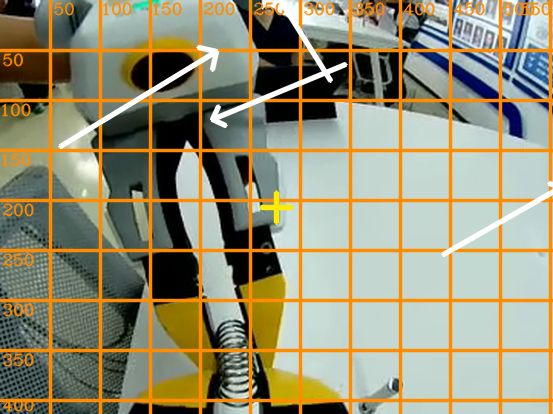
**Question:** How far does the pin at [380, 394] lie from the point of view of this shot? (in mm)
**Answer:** 209 millimeters.

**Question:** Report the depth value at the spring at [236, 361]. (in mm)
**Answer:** 127 millimeters.

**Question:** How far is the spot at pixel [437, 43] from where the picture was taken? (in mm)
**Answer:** 3226 millimeters.

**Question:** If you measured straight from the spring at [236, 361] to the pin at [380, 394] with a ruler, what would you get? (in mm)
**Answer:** 149 millimeters.

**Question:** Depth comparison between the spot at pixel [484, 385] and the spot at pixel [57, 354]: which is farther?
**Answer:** The spot at pixel [484, 385].

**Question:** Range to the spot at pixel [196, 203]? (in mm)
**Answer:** 417 millimeters.

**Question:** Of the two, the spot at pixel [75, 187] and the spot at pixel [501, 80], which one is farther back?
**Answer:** The spot at pixel [501, 80].

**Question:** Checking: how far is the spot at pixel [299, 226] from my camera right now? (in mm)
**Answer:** 403 millimeters.

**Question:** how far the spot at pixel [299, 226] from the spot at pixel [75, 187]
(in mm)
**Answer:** 1720 millimeters.

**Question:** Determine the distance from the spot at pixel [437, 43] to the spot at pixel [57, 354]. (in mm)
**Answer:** 4277 millimeters.

